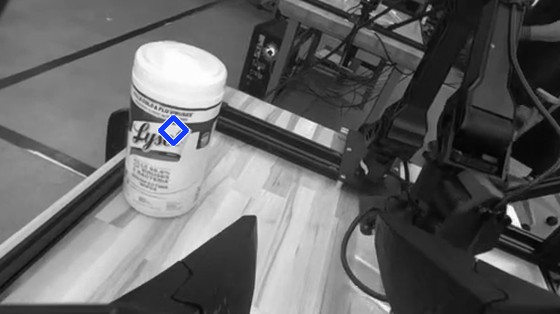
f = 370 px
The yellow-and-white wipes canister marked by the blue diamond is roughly 9.5 cm across.
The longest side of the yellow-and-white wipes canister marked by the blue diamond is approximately 22.8 cm.
